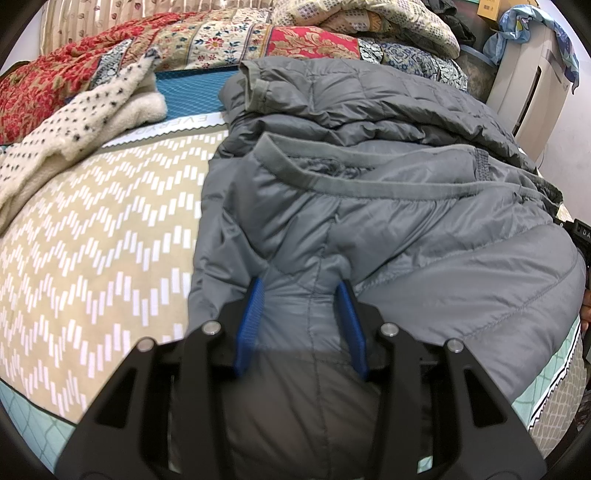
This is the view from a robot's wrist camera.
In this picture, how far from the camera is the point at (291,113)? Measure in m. The depth is 0.164 metres.
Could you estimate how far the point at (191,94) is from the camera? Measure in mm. Around 306 millimetres.
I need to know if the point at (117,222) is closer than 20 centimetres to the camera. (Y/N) Y
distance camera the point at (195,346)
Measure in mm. About 63 millimetres from the camera.
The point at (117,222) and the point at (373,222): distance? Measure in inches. Close to 7.0 inches.
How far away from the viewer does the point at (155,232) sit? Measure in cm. Depth: 13.5 centimetres.
